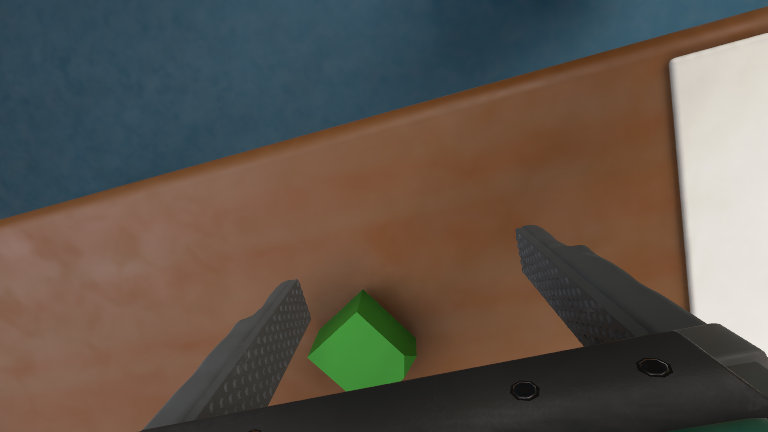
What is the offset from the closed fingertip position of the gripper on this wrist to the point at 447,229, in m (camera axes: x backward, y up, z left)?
(-0.066, 0.021, -0.031)

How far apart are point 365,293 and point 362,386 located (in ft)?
0.20

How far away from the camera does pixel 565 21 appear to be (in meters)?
0.91

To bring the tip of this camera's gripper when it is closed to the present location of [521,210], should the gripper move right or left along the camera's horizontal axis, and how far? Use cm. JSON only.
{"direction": "right", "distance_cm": 8.0}

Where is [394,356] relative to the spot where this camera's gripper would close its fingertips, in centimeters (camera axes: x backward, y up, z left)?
(-5.3, -6.1, 0.5)

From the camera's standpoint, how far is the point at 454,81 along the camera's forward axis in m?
0.96

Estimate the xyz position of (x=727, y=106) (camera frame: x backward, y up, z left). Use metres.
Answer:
(-0.215, 0.065, -0.204)

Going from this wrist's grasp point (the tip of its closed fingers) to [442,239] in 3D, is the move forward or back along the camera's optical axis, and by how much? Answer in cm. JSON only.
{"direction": "forward", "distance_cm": 6.8}

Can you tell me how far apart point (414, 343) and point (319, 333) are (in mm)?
69

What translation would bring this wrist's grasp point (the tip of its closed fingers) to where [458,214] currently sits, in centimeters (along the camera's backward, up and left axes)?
(-6.3, 3.1, -3.8)

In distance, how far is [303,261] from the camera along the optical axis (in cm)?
26.1

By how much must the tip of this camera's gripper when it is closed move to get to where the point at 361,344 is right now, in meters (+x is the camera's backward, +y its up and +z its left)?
(-0.053, -0.053, 0.027)

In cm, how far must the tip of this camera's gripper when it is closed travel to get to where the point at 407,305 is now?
8.9

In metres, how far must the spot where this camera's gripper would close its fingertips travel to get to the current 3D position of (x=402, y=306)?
0.09

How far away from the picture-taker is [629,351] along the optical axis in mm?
63

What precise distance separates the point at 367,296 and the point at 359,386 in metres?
0.06

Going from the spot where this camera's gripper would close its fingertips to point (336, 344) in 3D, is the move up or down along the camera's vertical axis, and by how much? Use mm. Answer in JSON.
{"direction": "down", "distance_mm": 54}

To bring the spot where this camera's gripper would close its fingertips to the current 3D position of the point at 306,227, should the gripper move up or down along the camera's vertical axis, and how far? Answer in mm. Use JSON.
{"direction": "up", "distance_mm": 22}

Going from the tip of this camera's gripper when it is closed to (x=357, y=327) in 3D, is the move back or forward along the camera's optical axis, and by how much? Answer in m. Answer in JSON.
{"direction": "forward", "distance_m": 0.050}

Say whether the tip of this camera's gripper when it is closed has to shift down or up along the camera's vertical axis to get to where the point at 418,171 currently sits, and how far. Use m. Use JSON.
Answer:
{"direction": "up", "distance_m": 0.060}
